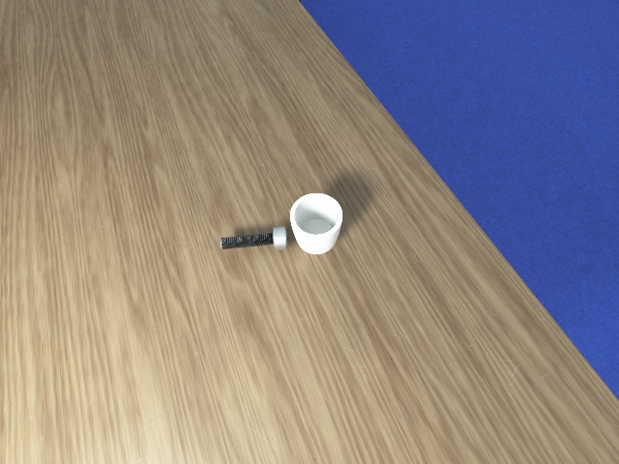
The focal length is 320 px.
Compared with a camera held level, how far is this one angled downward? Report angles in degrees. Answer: 63
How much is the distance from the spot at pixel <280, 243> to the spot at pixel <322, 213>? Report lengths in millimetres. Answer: 51
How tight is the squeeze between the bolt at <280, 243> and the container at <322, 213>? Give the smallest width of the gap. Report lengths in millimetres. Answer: 7
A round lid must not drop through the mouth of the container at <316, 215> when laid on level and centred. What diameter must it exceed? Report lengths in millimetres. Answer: 39
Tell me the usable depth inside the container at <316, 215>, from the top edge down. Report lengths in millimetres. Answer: 36
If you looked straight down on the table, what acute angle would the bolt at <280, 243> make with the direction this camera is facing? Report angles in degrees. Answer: 88
